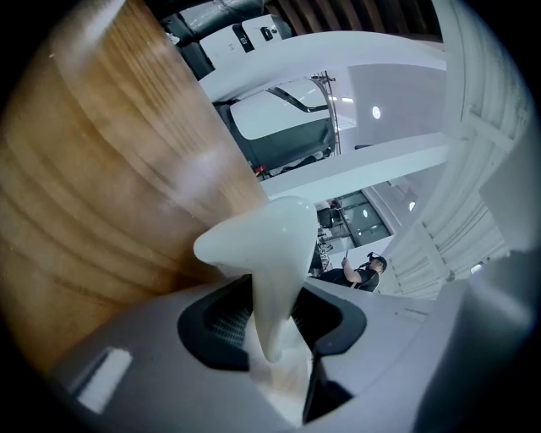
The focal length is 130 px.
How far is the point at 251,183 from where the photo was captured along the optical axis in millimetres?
278

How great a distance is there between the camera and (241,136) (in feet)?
3.08

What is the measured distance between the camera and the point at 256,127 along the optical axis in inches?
35.53

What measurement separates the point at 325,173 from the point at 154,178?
0.90 m

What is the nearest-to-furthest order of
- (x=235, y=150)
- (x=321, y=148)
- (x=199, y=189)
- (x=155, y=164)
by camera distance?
(x=155, y=164), (x=199, y=189), (x=235, y=150), (x=321, y=148)

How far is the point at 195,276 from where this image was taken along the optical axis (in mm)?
87

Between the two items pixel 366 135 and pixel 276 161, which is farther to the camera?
pixel 366 135

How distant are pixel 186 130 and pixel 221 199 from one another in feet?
0.31

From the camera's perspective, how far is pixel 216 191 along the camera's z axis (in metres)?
0.15

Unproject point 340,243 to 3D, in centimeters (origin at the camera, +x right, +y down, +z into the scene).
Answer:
(311.9, 126.0, 518.3)

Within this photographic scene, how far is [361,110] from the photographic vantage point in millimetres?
3671

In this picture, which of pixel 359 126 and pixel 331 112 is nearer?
pixel 331 112

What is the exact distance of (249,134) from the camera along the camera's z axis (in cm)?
93.6

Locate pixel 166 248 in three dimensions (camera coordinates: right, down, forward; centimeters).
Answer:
(-7.1, 2.3, 7.2)

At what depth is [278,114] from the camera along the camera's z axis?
848 mm

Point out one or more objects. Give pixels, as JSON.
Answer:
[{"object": "white dish", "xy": [270, 244]}]

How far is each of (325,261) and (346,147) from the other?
653.8 centimetres

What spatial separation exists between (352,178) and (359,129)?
241.71 inches
